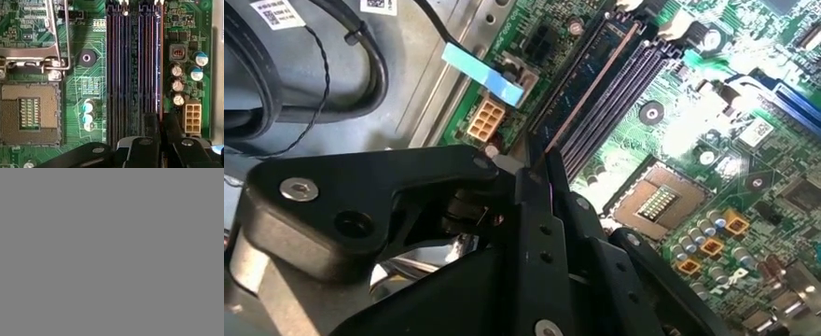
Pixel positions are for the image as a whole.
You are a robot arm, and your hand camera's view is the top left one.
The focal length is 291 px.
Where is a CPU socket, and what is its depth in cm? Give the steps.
Position in the image: (27, 113)
Opposite edges: (28, 83), (28, 144)
Span in the image = 144 - 83 = 61 px
True span ≈ 4.0 cm
Distance from the camera = focal length × true span / span in the image = 291 × 4.0 / 61 = 19.1 cm
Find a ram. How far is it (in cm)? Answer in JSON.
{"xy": [160, 65], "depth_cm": 17.2}
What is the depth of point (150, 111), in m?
0.17
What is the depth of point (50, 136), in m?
0.19
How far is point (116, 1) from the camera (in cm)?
16.9
